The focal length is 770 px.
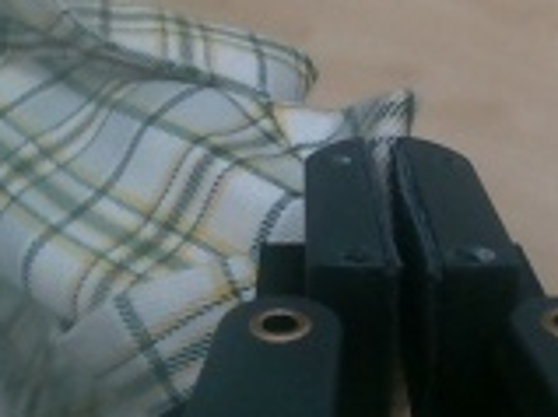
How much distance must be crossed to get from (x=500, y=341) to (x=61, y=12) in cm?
16.8

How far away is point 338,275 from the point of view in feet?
0.251

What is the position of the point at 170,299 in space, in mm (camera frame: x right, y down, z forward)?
(-20, 17, 147)

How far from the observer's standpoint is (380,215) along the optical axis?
0.284 ft

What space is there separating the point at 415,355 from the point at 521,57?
0.230 meters

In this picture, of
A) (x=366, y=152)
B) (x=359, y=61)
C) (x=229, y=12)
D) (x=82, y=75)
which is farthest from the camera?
(x=229, y=12)

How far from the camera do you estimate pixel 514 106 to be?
0.886 ft

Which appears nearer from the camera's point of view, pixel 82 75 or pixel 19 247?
pixel 19 247

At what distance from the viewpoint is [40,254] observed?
0.173m

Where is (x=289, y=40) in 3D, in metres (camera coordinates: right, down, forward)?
(0.004, -0.067, 0.300)

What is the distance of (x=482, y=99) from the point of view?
0.894 ft

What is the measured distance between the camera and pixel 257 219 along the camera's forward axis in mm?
171

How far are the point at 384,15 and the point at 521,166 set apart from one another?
0.298 feet

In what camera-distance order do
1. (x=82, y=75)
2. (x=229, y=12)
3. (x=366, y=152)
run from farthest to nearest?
1. (x=229, y=12)
2. (x=82, y=75)
3. (x=366, y=152)

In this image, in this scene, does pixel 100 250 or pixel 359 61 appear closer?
pixel 100 250

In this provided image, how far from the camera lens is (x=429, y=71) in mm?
284

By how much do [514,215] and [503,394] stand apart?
0.580 feet

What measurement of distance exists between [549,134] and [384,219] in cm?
19.5

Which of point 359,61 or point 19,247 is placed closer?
point 19,247

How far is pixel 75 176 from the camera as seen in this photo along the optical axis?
187 mm

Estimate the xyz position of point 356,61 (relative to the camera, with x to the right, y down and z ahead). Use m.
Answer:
(0.030, -0.057, 0.290)

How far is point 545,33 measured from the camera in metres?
0.292
